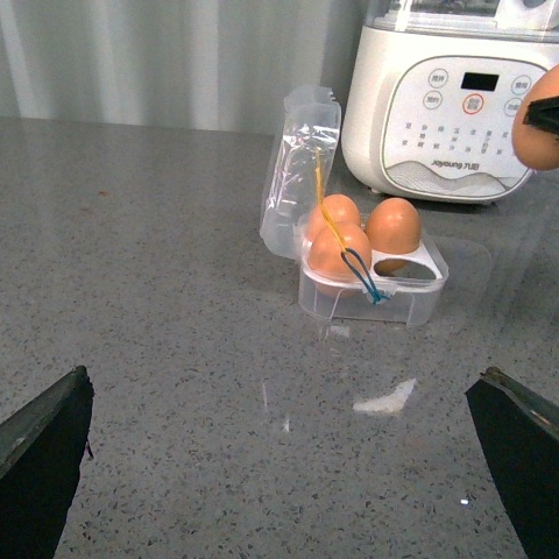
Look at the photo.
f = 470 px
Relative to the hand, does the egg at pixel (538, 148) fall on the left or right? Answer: Right.
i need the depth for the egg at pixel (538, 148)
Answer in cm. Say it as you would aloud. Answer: Twenty-four centimetres.
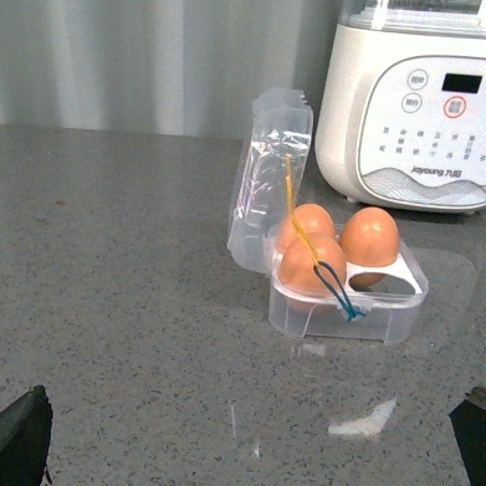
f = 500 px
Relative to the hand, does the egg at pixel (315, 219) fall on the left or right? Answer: Right.
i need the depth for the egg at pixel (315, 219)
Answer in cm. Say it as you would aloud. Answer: Thirty-four centimetres.
